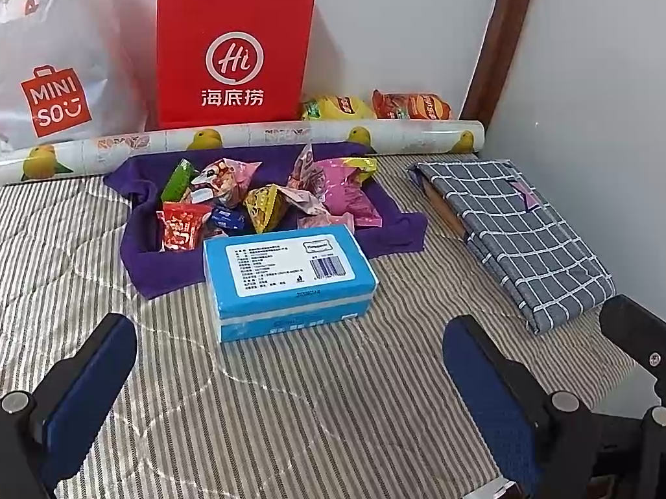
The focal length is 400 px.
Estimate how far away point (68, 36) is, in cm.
41.8
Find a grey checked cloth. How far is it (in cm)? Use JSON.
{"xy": [517, 236], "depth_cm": 51.1}
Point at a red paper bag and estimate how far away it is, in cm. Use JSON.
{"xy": [233, 37], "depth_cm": 52.4}
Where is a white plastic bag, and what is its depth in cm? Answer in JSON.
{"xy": [49, 72], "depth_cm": 44.2}
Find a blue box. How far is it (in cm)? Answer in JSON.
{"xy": [269, 282], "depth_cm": 35.5}
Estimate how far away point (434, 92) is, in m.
0.829
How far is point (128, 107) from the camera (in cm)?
54.3
